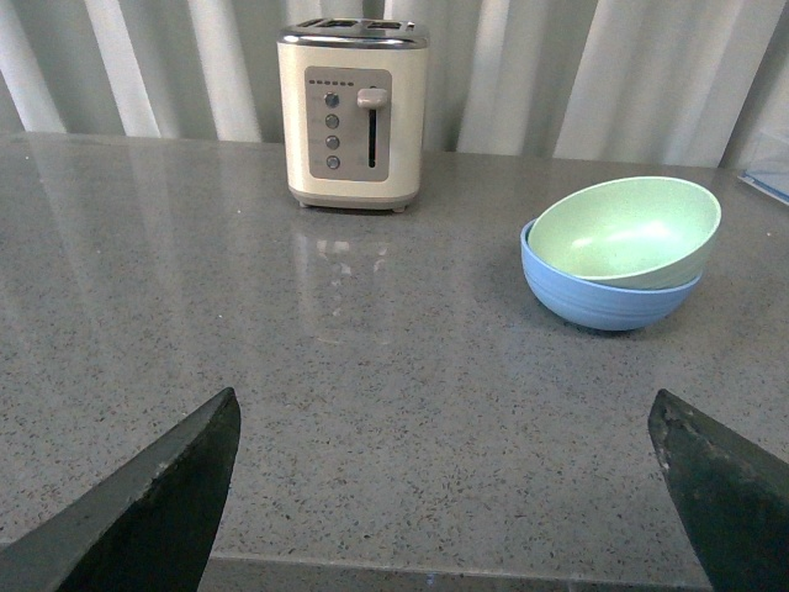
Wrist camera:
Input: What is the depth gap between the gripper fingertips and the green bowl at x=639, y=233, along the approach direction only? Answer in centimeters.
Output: 31.4 cm
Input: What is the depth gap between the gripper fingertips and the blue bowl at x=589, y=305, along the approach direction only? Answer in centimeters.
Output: 22.3 cm
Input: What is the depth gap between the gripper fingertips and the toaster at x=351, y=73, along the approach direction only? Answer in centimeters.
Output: 43.9 cm
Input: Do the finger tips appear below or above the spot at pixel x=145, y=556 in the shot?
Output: above
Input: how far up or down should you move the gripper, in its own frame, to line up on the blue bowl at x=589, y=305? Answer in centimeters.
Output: down 10.6 cm
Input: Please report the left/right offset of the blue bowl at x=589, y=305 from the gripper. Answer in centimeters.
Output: right 13.0 cm
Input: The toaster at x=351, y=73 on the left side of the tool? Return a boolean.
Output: true
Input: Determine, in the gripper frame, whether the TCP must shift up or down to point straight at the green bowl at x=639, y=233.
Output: down
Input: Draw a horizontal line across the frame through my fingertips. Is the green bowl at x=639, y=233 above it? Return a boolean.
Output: true
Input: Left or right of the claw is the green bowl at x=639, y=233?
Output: right
